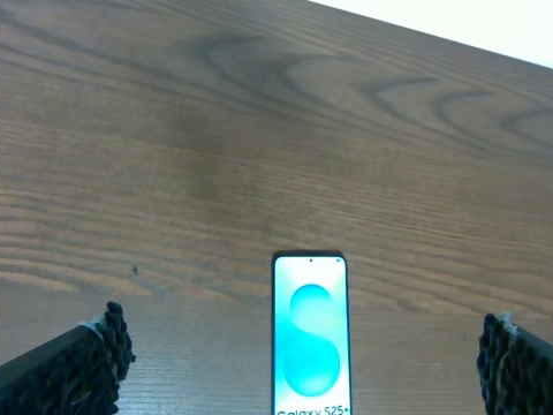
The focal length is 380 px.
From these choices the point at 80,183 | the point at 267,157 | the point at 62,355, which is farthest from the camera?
the point at 267,157

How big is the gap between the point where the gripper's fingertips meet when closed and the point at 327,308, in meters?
0.274

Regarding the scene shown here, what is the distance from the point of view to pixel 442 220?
0.415 metres

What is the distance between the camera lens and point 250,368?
0.343 meters

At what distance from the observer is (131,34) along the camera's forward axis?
0.390m

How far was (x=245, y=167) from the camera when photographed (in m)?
0.383

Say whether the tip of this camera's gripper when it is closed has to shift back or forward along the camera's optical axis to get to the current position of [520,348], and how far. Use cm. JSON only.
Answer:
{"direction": "back", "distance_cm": 1.7}

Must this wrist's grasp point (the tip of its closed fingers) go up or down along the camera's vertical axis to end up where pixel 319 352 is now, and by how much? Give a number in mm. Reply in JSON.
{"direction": "down", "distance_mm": 102}

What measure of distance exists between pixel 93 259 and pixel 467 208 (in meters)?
0.395

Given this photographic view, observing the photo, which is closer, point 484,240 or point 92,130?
point 92,130

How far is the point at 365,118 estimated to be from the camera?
423 millimetres

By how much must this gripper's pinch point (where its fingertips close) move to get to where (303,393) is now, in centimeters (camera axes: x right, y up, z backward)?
(1.8, -13.6, -24.4)

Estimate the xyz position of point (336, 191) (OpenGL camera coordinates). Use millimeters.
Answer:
(65, 17, -397)

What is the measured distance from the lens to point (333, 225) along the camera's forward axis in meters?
0.388

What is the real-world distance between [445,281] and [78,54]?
44.1 centimetres

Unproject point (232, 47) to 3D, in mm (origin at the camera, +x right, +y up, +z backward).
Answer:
(-47, 173, -409)

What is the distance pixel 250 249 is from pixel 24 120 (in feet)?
0.765

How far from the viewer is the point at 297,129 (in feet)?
1.323

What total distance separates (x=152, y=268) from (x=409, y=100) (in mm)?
341

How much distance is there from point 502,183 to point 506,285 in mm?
125

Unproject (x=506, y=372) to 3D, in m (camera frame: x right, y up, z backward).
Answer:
(0.054, -0.039, -0.083)

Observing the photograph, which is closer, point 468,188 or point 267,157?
point 267,157

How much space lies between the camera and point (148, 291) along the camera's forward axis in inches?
13.43

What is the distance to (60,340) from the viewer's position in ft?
0.263

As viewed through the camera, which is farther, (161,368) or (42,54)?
(42,54)

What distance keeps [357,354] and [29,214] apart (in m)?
0.323

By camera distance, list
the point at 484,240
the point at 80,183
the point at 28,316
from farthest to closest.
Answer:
the point at 484,240
the point at 80,183
the point at 28,316
